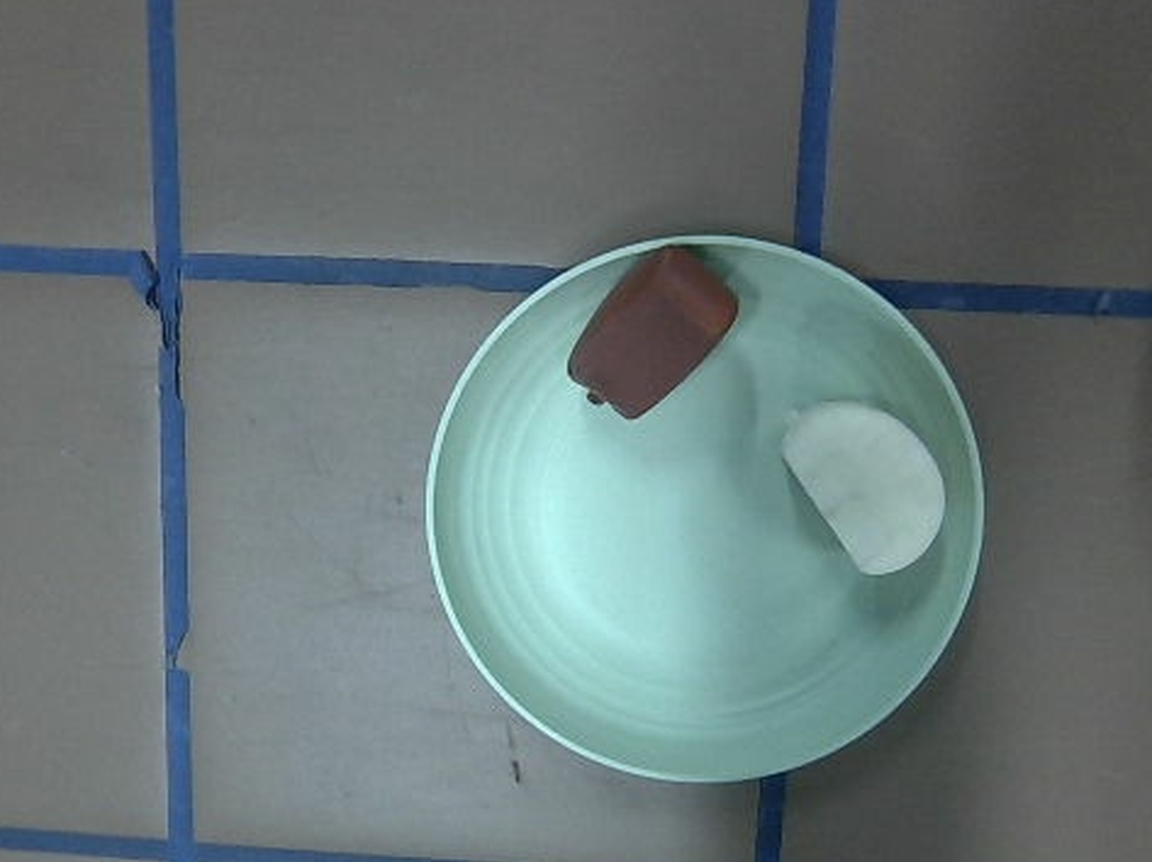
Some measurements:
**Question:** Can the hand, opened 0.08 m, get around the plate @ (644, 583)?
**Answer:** No.

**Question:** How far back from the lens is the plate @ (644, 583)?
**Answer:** 0.433 m.

